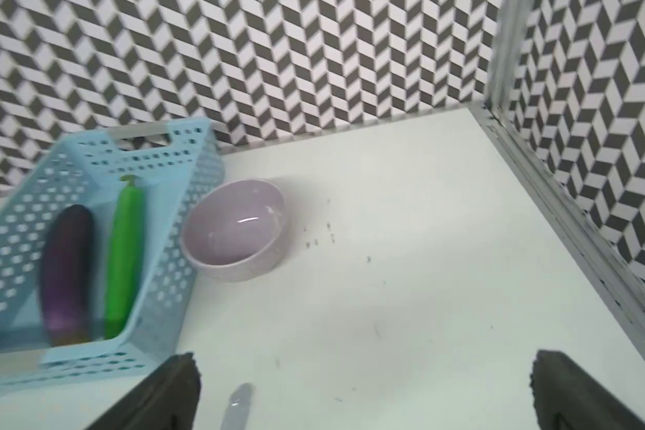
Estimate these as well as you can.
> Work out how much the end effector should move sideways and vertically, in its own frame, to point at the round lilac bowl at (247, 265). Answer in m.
The alignment correction needed for the round lilac bowl at (247, 265) in the gripper's frame is 0.099 m left and 0.155 m down.
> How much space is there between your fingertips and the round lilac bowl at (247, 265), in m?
The gap from the gripper tips to the round lilac bowl at (247, 265) is around 0.277 m.
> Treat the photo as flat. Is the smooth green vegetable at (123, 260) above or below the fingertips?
The smooth green vegetable at (123, 260) appears above the fingertips in the photo.
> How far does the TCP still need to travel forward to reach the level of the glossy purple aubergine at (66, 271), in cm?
The glossy purple aubergine at (66, 271) lies ahead of the gripper tips, along the gripper axis, by 22.5 cm.
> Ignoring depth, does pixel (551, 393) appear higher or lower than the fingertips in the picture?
In the picture, pixel (551, 393) appears lower than the fingertips.
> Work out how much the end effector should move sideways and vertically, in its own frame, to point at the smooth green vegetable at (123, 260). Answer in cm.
To line the gripper up with the smooth green vegetable at (123, 260) in its own frame, it should move 25.8 cm left and 18.4 cm down.
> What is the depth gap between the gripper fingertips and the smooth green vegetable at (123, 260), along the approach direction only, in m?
Measured along the approach axis, the fingertips are short of the smooth green vegetable at (123, 260) by 0.248 m.
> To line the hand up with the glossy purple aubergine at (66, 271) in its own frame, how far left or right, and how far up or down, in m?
Aligning the claw with the glossy purple aubergine at (66, 271) in the gripper's own frame takes 0.306 m left and 0.178 m down.
